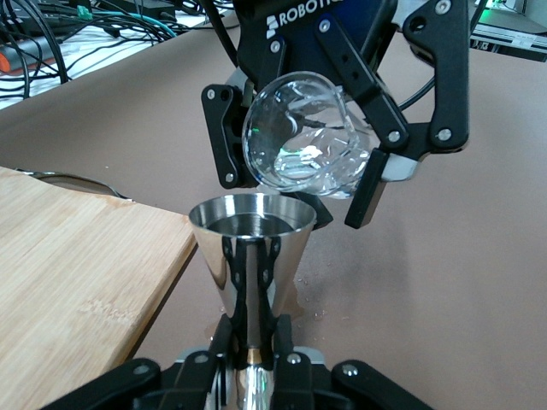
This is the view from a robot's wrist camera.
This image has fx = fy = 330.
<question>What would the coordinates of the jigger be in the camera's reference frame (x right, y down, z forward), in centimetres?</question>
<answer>-0.8, 1.2, 10.4</answer>
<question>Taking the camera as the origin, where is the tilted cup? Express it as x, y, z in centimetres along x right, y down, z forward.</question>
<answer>1.5, -3.7, 17.0</answer>
